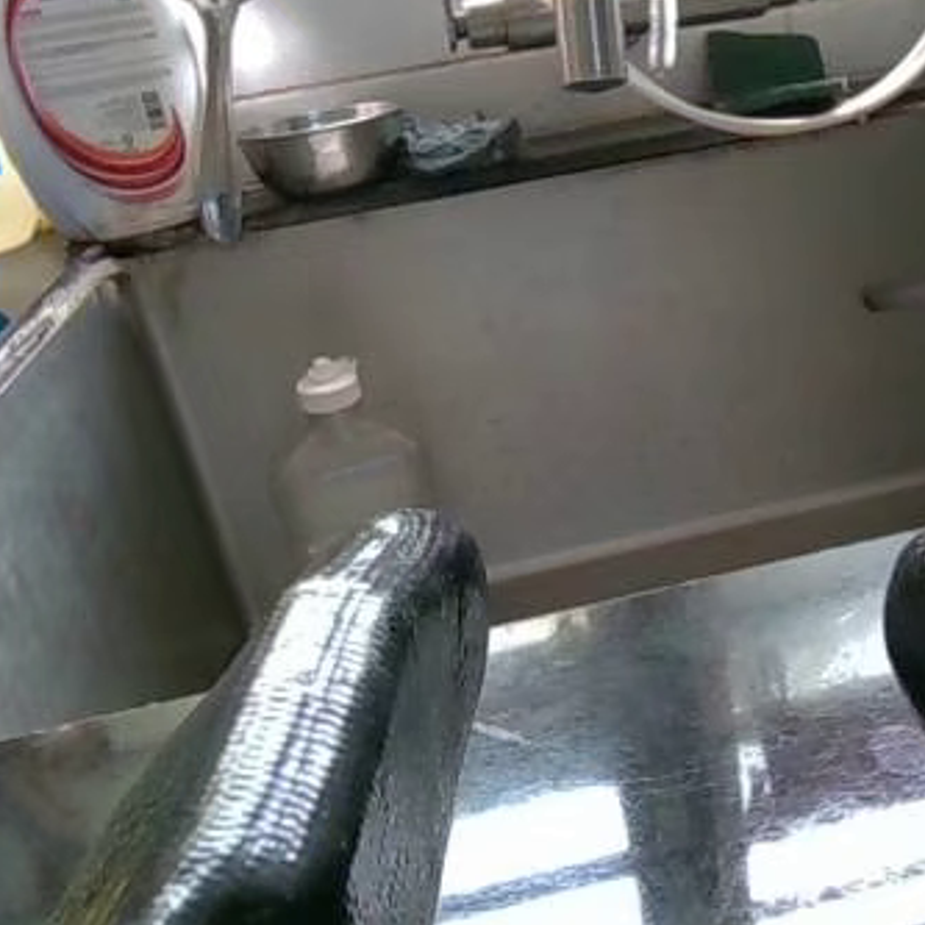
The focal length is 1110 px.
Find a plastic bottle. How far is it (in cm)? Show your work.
Position in the image: (351, 470)
Opposite edges: (276, 483), (383, 425)
Apparent size = √((383 − 276)² + (483 − 425)²) = 122 px
Physical size ≈ 5.8 cm
Distance = focal length × physical size ÷ apparent size = 1110 × 5.8 ÷ 122 = 52.8 cm
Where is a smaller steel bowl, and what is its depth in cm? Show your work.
Position in the image: (306, 154)
Opposite edges: (254, 169), (400, 132)
Apparent size = √((400 − 254)² + (169 − 132)²) = 151 px
Physical size ≈ 7.3 cm
Distance = focal length × physical size ÷ apparent size = 1110 × 7.3 ÷ 151 = 53.7 cm
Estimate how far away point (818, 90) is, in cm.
57.3
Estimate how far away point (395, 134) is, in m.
0.558
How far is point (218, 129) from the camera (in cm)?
53.0
